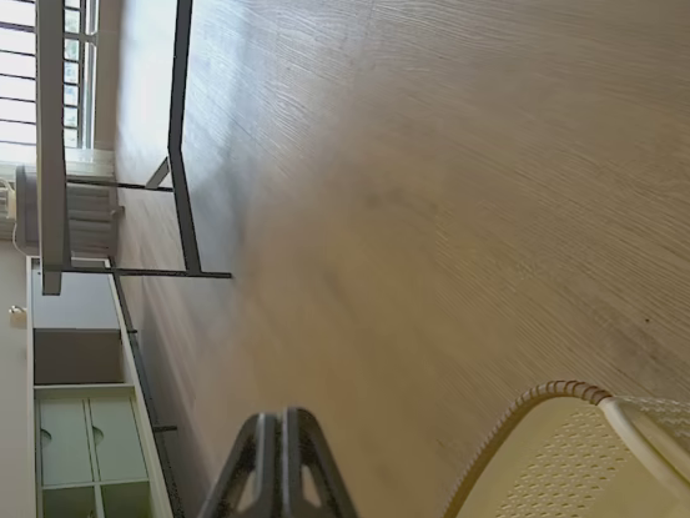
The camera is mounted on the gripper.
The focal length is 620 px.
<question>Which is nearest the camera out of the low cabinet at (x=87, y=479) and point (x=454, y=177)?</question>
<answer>point (x=454, y=177)</answer>
